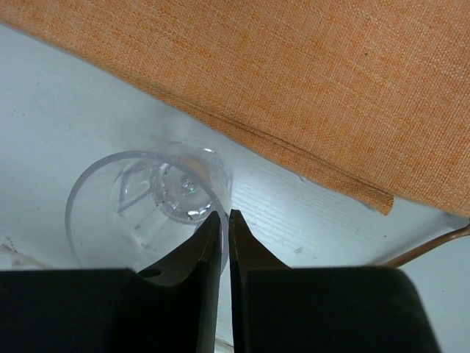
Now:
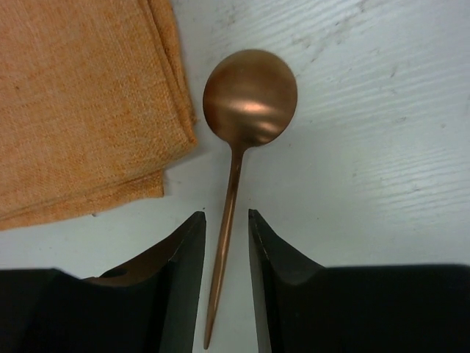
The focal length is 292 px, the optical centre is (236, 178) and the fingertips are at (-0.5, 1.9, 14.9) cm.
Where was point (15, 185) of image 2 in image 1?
[292, 119]
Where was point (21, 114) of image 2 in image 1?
[346, 73]
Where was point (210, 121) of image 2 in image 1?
out of view
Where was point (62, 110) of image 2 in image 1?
[385, 105]
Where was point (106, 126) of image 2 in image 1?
[419, 152]
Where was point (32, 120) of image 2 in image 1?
[352, 86]
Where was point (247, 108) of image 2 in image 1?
out of view
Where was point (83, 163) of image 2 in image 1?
[365, 153]
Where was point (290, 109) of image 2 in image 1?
out of view
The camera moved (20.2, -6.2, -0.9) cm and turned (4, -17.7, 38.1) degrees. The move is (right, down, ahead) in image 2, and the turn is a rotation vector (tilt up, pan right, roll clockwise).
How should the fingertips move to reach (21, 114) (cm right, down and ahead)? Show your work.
In image 1: (346, 73)
Lens distortion: small
Corrected for the turn = (346, 73) rotated by (-4, 17.7, -38.1) degrees = (354, 2)
Disparity in x = 354 - 21 = 333 px
Pixels from centre = 354 - 236 = 118 px
Depth = (focal length * move right - pixels from centre * move ahead) / disparity = (292 * 20.2 - 118 * (-0.9)) / 333 = (5898.4 - (-106.2)) / 333 = 6004.6 / 333 = 18.0 cm
Right of the camera ≈ -13.5 cm
Down from the camera ≈ -4.0 cm
Offset = (right, down, depth) - fingertips = (-13.5, -4.0, 18.0) - (-0.5, 1.9, 14.9) = (-13.0, -5.9, 3.1) cm
If I closed now, would that point be between the fingertips? no
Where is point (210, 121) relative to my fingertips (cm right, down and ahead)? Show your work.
In image 1: out of view, so can't triangulate
Depth by eye ≈ 15.5 cm
Right of the camera = (x - centre x) * depth / focal length = (210 - 236) * 15.5 / 292 = -1.4 cm
Down from the camera = (y - centre y) * depth / focal length = (121 - 178) * 15.5 / 292 = -3.0 cm
Offset = (right, down, depth) - fingertips = (-1.4, -3.0, 15.5) - (-0.5, 1.9, 14.9) = (-0.9, -4.9, 0.6) cm
If I closed now, would that point be between the fingertips? no
